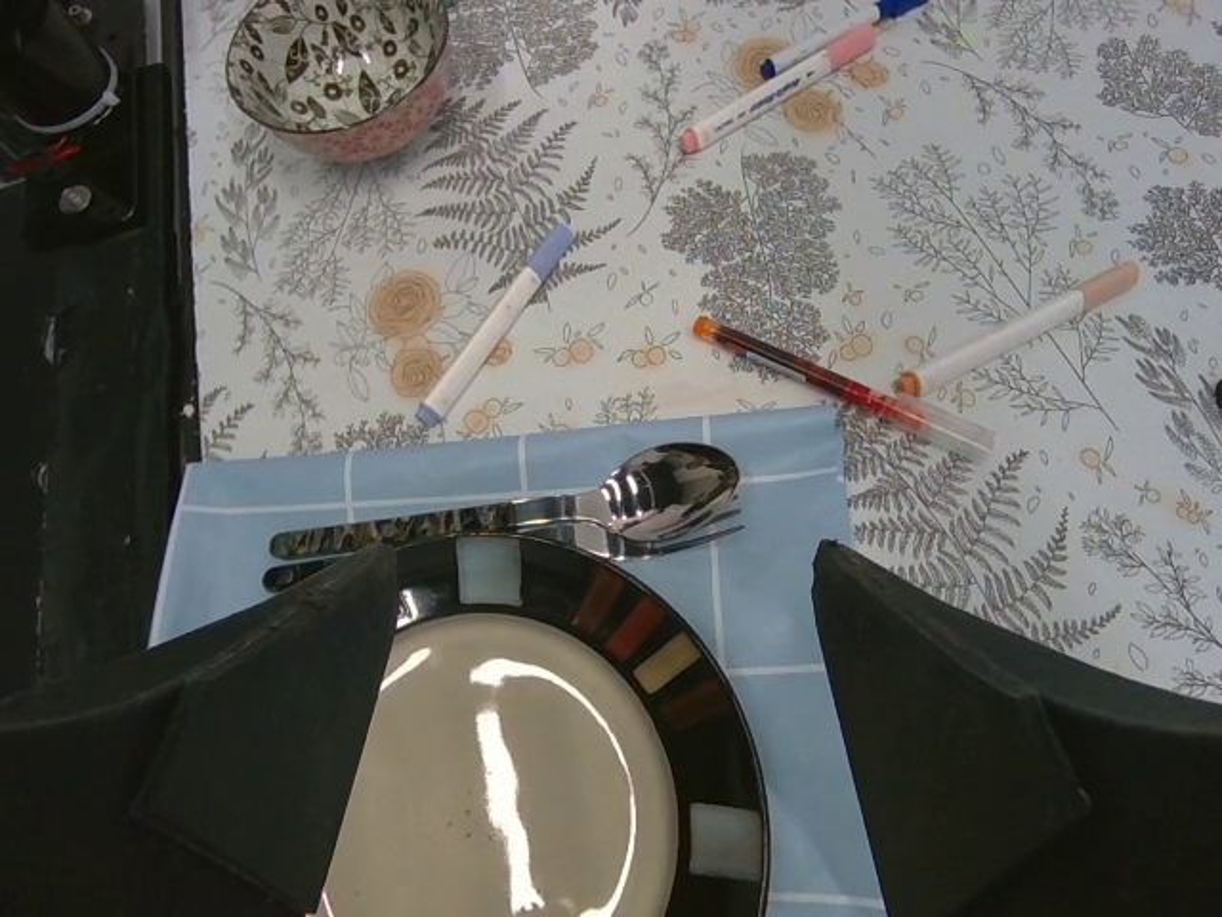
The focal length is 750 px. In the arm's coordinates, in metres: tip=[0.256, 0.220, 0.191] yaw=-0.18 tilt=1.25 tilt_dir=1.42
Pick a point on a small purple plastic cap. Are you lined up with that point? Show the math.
Small purple plastic cap: pixel (554, 247)
Spot straight below the gripper: (647, 660)
Offset right in the picture ≈ -0.043 m
Offset up in the picture ≈ 0.204 m
Picture right, in the arm's axes = (cos(yaw), sin(yaw)) = (cos(-0.18), sin(-0.18)) = (0.984, -0.179)
Picture up, in the arm's axes = (-sin(yaw), cos(yaw)) = (0.179, 0.984)
Move = offset right × picture right + offset up × picture up = -0.043 × (0.984, -0.179) + 0.204 × (0.179, 0.984) = (-0.006, 0.208) m
New position = tip + move = (0.256, 0.220) + (-0.006, 0.208) = (0.250, 0.428) m
Distance to move = √((-0.006)² + 0.208²) = 0.208 m
Lined up (within 0.02 m)? 0.208 ≥ 0.02, so no
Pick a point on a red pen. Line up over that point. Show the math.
Red pen: pixel (940, 428)
Spot straight below the gripper: (647, 660)
Offset right in the picture ≈ 0.128 m
Offset up in the picture ≈ 0.096 m
Picture right, in the arm's axes = (cos(yaw), sin(yaw)) = (cos(-0.18), sin(-0.18)) = (0.984, -0.179)
Picture up, in the arm's axes = (-sin(yaw), cos(yaw)) = (0.179, 0.984)
Move = offset right × picture right + offset up × picture up = 0.128 × (0.984, -0.179) + 0.096 × (0.179, 0.984) = (0.143, 0.072) m
New position = tip + move = (0.256, 0.220) + (0.143, 0.072) = (0.399, 0.292) m
Distance to move = √(0.143² + 0.072²) = 0.160 m
Lined up to begin with (within 0.02 m)? 0.160 ≥ 0.02, so no
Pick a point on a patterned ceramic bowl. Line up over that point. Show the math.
Patterned ceramic bowl: pixel (340, 77)
Spot straight below the gripper: (647, 660)
Offset right in the picture ≈ -0.169 m
Offset up in the picture ≈ 0.324 m
Picture right, in the arm's axes = (cos(yaw), sin(yaw)) = (cos(-0.18), sin(-0.18)) = (0.984, -0.179)
Picture up, in the arm's axes = (-sin(yaw), cos(yaw)) = (0.179, 0.984)
Move = offset right × picture right + offset up × picture up = -0.169 × (0.984, -0.179) + 0.324 × (0.179, 0.984) = (-0.108, 0.349) m
New position = tip + move = (0.256, 0.220) + (-0.108, 0.349) = (0.148, 0.569) m
Distance to move = √((-0.108)² + 0.349²) = 0.365 m
Lined up to begin with (within 0.02 m)? 0.365 ≥ 0.02, so no
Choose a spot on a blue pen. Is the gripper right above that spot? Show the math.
Blue pen: pixel (804, 48)
Spot straight below the gripper: (647, 660)
Offset right in the picture ≈ 0.091 m
Offset up in the picture ≈ 0.320 m
Picture right, in the arm's axes = (cos(yaw), sin(yaw)) = (cos(-0.18), sin(-0.18)) = (0.984, -0.179)
Picture up, in the arm's axes = (-sin(yaw), cos(yaw)) = (0.179, 0.984)
Move = offset right × picture right + offset up × picture up = 0.091 × (0.984, -0.179) + 0.320 × (0.179, 0.984) = (0.147, 0.299) m
New position = tip + move = (0.256, 0.220) + (0.147, 0.299) = (0.403, 0.519) m
Distance to move = √(0.147² + 0.299²) = 0.333 m
Lined up (within 0.02 m)? 0.333 ≥ 0.02, so no
